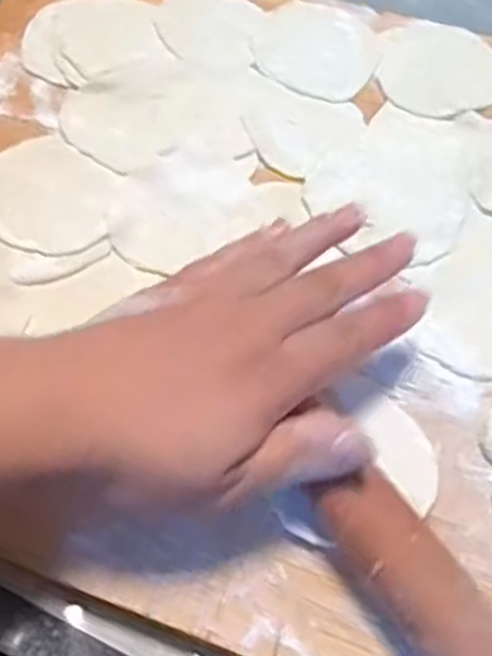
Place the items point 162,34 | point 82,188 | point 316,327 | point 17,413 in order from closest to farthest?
point 17,413
point 316,327
point 82,188
point 162,34

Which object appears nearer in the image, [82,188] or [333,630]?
[333,630]

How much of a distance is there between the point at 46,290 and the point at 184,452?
0.429ft

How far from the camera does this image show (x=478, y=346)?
1.230 ft

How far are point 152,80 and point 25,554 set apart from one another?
24.2 cm

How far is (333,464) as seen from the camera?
30.2cm

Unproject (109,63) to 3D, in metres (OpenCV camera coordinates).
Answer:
(-0.074, -0.143, 0.429)

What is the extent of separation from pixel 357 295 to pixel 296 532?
9.5cm

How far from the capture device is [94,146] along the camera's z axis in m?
0.408

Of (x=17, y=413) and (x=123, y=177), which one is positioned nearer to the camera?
(x=17, y=413)

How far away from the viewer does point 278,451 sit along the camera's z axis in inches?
11.78

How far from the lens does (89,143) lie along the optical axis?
409 mm

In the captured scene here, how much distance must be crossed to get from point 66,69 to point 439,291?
0.747 ft

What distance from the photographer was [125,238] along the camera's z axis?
1.257 feet

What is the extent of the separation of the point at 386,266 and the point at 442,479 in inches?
3.49

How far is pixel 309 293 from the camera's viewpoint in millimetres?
327

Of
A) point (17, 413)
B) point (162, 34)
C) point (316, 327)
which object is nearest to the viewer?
point (17, 413)

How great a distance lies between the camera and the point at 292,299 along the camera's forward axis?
324 millimetres

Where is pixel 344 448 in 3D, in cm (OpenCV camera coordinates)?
(3.4, 4.2, 30.2)

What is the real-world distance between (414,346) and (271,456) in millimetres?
107

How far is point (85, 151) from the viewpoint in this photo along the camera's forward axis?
1.333ft

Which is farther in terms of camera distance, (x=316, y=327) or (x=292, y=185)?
(x=292, y=185)

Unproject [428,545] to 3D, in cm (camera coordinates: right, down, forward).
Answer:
(6.4, 7.6, 30.9)
